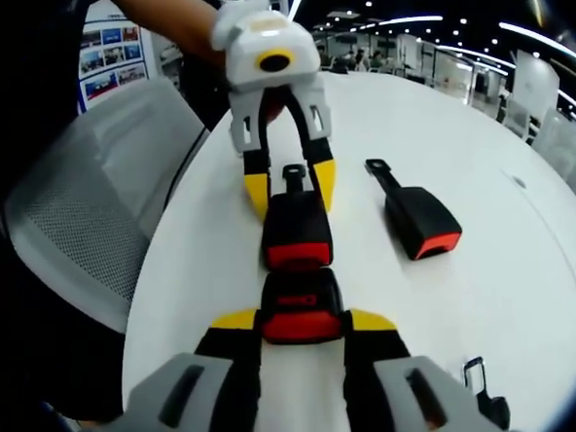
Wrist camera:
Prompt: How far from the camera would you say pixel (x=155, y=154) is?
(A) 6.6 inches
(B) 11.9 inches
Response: B

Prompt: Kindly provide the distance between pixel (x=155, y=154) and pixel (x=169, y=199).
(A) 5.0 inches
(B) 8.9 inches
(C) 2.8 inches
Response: A

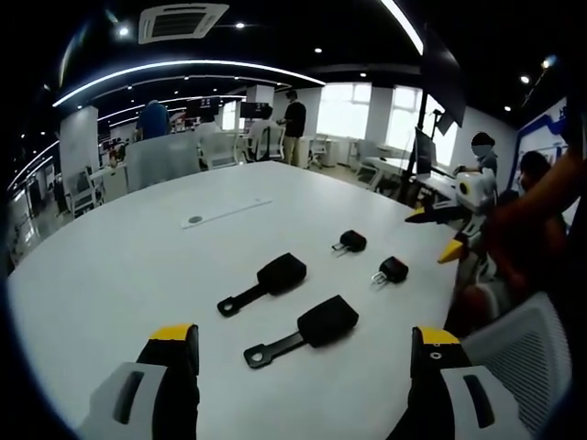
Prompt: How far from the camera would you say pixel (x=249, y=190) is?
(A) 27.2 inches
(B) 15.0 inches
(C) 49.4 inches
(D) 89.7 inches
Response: A

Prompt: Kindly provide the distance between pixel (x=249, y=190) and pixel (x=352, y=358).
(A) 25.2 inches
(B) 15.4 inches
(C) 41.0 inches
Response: A

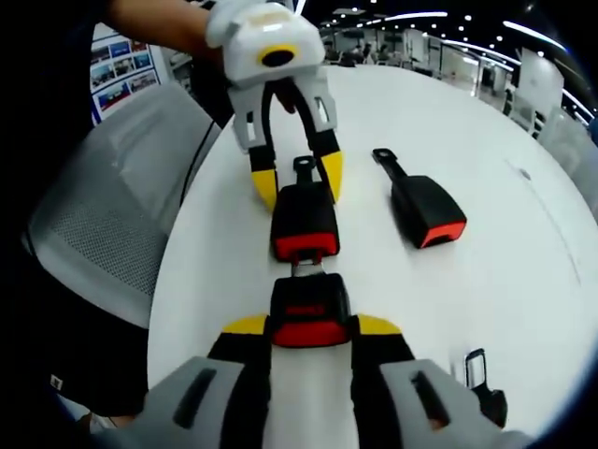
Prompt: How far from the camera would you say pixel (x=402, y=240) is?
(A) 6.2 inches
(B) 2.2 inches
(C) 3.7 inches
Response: A

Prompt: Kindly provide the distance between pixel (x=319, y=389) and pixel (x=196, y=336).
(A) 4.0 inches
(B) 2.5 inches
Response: A

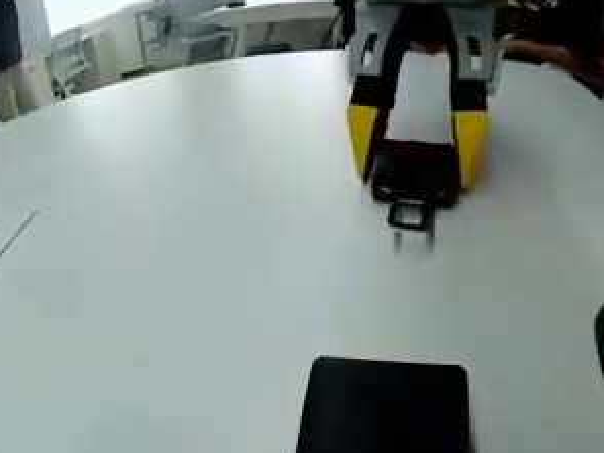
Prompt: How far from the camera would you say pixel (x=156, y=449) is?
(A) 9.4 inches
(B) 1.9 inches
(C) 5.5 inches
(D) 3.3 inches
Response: C

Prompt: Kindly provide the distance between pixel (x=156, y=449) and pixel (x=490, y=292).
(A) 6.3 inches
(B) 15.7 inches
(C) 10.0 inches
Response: A

